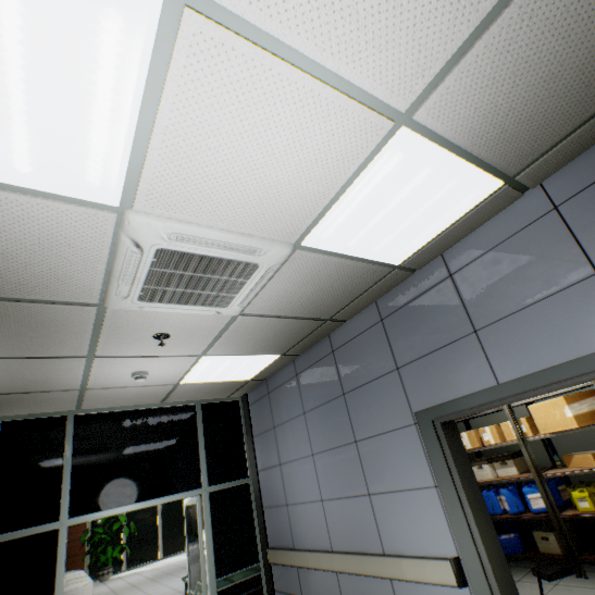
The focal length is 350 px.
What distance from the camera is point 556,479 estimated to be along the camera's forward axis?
15.6ft

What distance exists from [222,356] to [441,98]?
3.19 m

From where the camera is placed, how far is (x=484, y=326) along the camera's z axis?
2.44 meters

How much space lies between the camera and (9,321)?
8.12 feet

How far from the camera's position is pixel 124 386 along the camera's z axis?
165 inches

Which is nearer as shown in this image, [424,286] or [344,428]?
[424,286]

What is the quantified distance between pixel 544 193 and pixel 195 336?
9.74 ft

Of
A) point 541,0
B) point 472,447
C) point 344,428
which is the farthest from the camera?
point 472,447

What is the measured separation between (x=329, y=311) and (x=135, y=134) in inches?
90.3

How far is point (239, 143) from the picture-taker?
5.16ft

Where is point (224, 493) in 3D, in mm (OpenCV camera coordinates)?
(-1034, 2817, 4952)

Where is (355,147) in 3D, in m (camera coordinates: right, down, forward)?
(0.28, -0.72, 1.70)

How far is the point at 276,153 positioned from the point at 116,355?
259cm

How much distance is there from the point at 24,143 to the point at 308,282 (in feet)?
6.04

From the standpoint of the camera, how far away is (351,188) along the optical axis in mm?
1948

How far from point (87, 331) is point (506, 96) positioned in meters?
3.11

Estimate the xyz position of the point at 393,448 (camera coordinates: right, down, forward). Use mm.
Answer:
(866, 1364, 3031)

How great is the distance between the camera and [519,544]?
4.75 meters

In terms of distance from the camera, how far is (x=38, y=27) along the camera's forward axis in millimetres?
1114

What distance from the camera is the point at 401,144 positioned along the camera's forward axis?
1735 millimetres

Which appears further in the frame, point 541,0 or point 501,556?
point 501,556

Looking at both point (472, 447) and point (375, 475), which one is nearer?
point (375, 475)

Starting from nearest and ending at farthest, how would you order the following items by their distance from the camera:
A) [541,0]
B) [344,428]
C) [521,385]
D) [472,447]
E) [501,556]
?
[541,0] → [521,385] → [501,556] → [344,428] → [472,447]
